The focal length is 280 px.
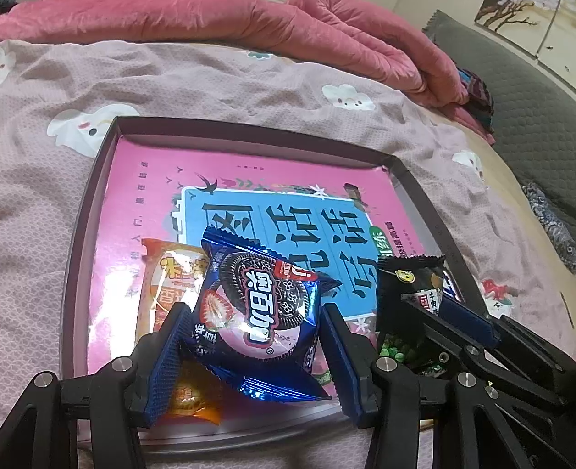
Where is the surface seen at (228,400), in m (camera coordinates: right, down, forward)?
(-0.026, 0.078, 0.114)

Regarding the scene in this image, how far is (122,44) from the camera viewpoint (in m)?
0.293

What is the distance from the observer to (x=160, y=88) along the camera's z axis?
24.9cm

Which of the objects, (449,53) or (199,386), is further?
(449,53)

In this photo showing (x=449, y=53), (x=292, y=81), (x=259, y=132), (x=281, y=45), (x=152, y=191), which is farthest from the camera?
(x=449, y=53)

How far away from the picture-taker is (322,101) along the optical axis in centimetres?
38.2

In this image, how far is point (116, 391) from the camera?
0.057 m

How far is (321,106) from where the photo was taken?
36.7cm

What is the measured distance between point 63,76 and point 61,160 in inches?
6.82

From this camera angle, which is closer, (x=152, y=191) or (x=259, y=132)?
(x=152, y=191)

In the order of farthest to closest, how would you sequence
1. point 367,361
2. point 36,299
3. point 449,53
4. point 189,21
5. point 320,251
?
point 449,53 → point 189,21 → point 320,251 → point 36,299 → point 367,361

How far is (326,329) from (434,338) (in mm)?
54

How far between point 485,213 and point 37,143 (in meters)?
0.555

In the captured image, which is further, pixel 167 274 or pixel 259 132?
pixel 259 132

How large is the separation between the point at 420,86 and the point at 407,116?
48.9 centimetres

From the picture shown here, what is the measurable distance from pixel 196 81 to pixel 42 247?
0.263 metres

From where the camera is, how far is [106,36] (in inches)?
13.50

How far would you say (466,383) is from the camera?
6.5cm

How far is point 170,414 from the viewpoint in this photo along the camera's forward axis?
3.78 inches

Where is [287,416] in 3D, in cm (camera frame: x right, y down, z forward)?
(0.2, 9.2, 12.3)

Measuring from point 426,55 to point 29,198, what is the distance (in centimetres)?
107.5

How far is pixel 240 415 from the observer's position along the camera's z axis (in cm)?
11.3

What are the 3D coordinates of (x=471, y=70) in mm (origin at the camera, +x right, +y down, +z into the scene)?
(1072, -916, 1157)
